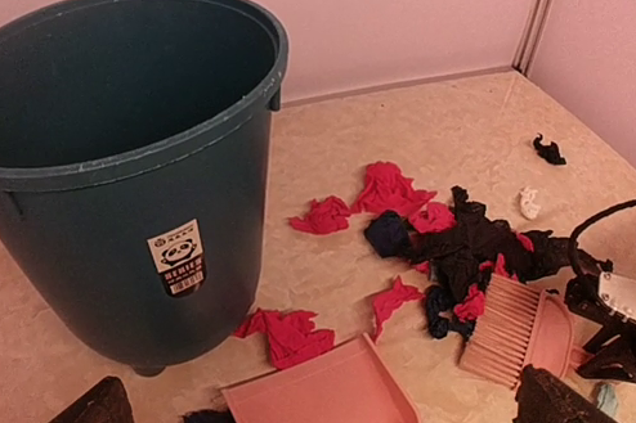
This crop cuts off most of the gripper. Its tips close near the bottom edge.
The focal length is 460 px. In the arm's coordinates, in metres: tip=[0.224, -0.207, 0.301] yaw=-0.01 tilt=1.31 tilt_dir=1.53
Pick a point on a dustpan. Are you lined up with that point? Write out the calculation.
Dustpan: at (325, 422)
Where the gripper would land if lowered straight down: below the image
Error right in the image ≈ 0.029 m
Error up in the image ≈ 0.091 m
Image right, in the arm's axes = (cos(yaw), sin(yaw)) = (cos(-0.01), sin(-0.01)) = (1.000, -0.010)
Image up, in the arm's axes = (-sin(yaw), cos(yaw)) = (0.010, 1.000)
Move = error right × image right + error up × image up = 0.029 × (1.000, -0.010) + 0.091 × (0.010, 1.000) = (0.030, 0.091) m
Target = tip + move = (0.224, -0.207) + (0.030, 0.091) = (0.254, -0.116) m
Length of the move = √(0.030² + 0.091²) = 0.096 m
Lined up (within 0.02 m)? 0.096 ≥ 0.02, so no
